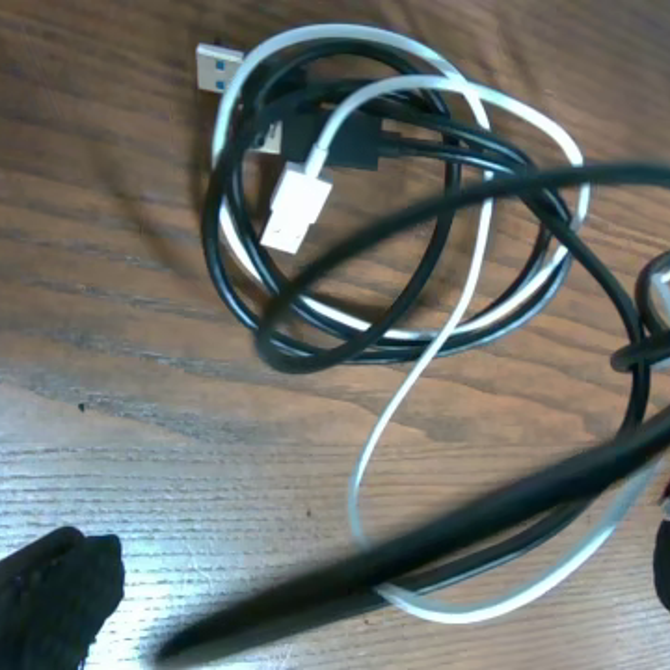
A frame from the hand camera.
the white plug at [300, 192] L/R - left
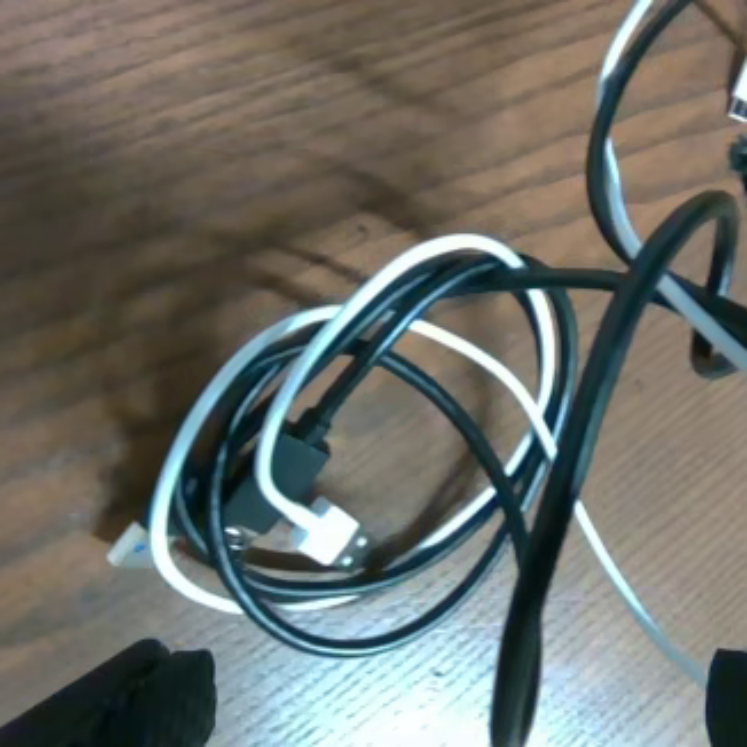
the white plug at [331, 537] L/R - left
